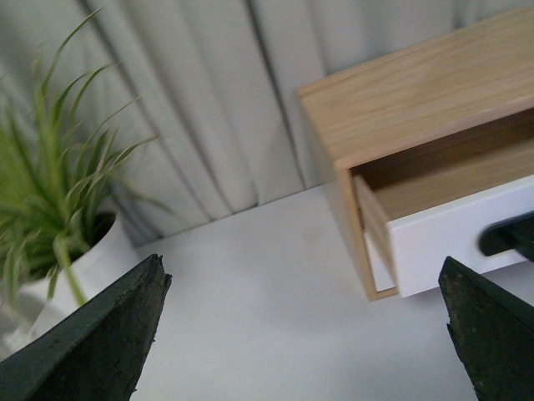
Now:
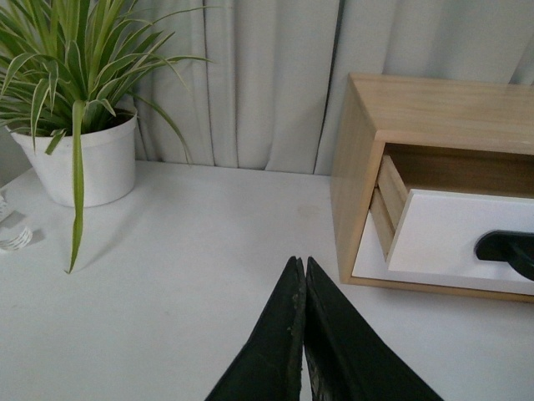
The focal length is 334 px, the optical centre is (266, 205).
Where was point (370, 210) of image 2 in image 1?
[364, 231]
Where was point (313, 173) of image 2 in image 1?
[305, 189]
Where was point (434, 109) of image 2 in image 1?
[386, 104]
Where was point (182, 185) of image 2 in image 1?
[188, 256]
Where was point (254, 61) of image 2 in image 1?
[203, 117]
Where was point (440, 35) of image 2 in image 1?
[365, 16]
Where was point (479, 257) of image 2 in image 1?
[487, 254]
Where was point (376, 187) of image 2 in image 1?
[361, 209]
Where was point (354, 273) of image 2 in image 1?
[378, 288]
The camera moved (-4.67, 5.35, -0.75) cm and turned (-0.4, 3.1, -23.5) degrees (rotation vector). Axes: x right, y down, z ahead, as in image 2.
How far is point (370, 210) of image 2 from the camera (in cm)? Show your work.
Same point in image 1: (364, 231)
Lens distortion: small
Corrected for the turn = (364, 231) rotated by (0.4, -3.1, 23.5) degrees = (327, 261)
Parallax in y = 261 - 210 = 51 px
Pixels from centre = 261 - 205 = 56 px
Depth = (focal length * move down - pixels from centre * move ahead) / parallax = (334 * 5.35 - 56 * (-0.75)) / 51 = (1786.9 - (-42)) / 51 = 1828.9 / 51 = 35.9 cm
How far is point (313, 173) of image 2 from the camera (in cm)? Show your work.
Same point in image 1: (305, 189)
Lens distortion: small
Corrected for the turn = (305, 189) rotated by (0.4, -3.1, 23.5) degrees = (291, 200)
Parallax in y = 200 - 173 = 27 px
Pixels from centre = 200 - 205 = -5 px
Depth = (focal length * move down - pixels from centre * move ahead) / parallax = (334 * 5.35 - (-5) * (-0.75)) / 27 = (1786.9 - 3.75) / 27 = 1783.15 / 27 = 66.0 cm
